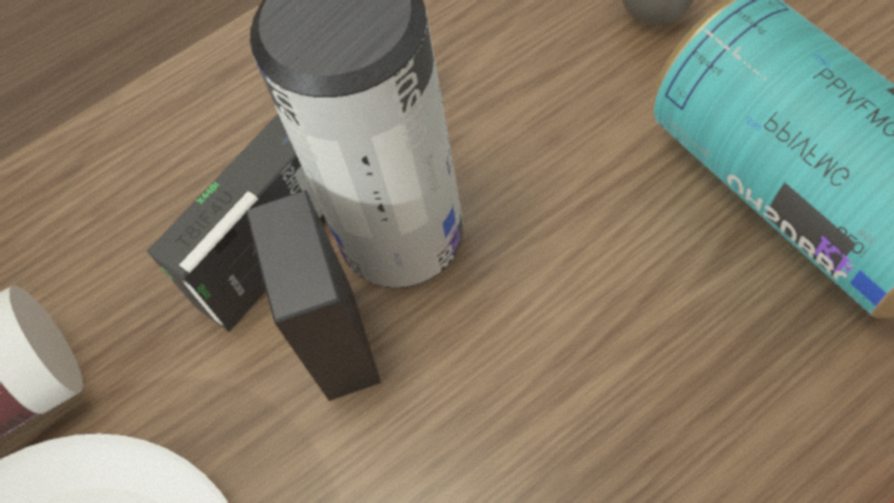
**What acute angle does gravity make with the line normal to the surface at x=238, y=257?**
about 90 deg

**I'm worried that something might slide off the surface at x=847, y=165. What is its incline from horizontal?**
about 32 deg

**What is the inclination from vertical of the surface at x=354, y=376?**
about 0 deg

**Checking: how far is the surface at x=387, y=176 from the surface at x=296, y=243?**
about 37 mm

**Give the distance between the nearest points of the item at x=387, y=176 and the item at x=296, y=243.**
about 5 mm

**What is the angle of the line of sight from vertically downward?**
about 28 deg

